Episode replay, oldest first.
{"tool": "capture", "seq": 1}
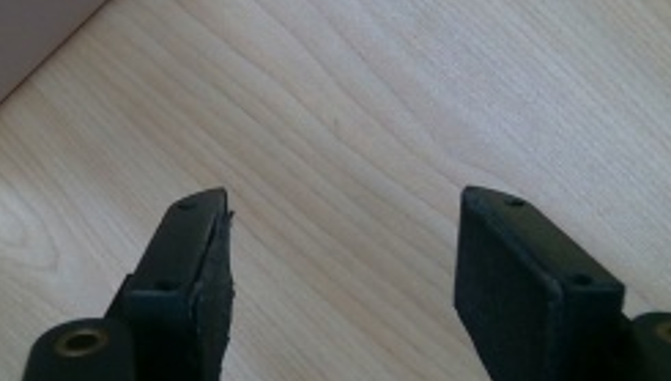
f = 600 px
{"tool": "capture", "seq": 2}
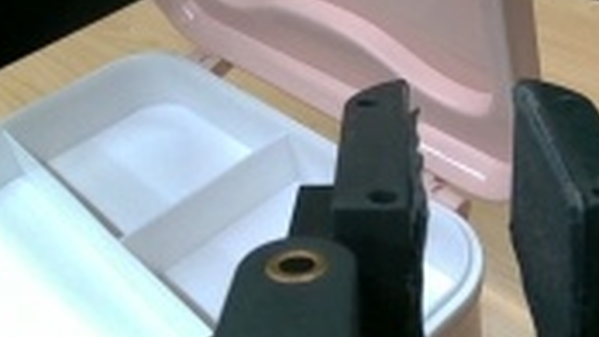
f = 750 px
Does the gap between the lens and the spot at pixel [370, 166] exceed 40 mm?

yep

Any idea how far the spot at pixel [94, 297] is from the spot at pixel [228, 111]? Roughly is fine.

94 mm

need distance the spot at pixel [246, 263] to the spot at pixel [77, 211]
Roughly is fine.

234 mm

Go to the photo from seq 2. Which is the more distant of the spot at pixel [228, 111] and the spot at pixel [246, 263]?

the spot at pixel [228, 111]

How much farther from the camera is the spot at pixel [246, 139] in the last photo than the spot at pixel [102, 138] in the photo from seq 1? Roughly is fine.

125 mm

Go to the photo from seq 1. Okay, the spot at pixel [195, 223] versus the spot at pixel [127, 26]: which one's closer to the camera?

the spot at pixel [195, 223]

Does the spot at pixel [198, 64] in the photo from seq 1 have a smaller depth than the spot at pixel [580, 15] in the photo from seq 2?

yep

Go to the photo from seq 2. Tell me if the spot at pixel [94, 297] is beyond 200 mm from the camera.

yep

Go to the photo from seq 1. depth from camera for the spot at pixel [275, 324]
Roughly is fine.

198 mm

